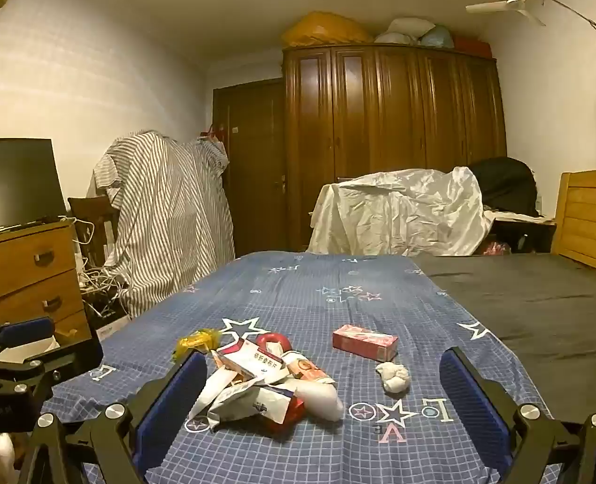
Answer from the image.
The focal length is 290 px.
**Question:** At which pixel can you see a dark sheet, and how far away, in centimeters?
**Answer:** <558, 314>, 57 cm

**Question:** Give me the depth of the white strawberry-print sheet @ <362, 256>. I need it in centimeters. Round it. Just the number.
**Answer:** Not in this picture

